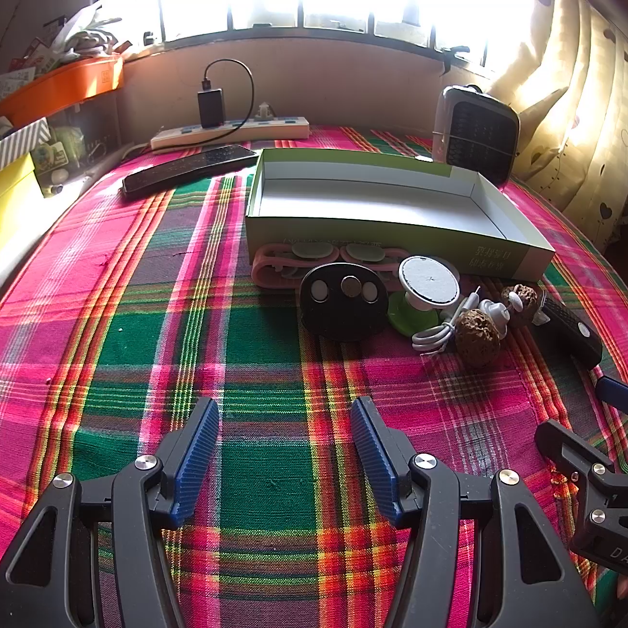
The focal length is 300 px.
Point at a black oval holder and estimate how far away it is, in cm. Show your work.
Location: (345, 302)
Opposite edges: (299, 301), (388, 301)
Size in pixels = 388 - 299 = 89 px
Physical size: about 4.5 cm
Distance = focal length * physical size / size in pixels = 300 * 4.5 / 89 = 15.2 cm
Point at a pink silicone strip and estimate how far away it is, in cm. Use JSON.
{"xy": [279, 263], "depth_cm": 16.1}
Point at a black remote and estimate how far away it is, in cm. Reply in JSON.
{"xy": [187, 168], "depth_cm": 28.9}
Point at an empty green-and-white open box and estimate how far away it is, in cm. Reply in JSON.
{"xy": [381, 203], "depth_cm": 24.4}
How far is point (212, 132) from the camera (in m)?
0.379
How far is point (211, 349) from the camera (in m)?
0.148
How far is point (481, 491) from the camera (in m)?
0.062
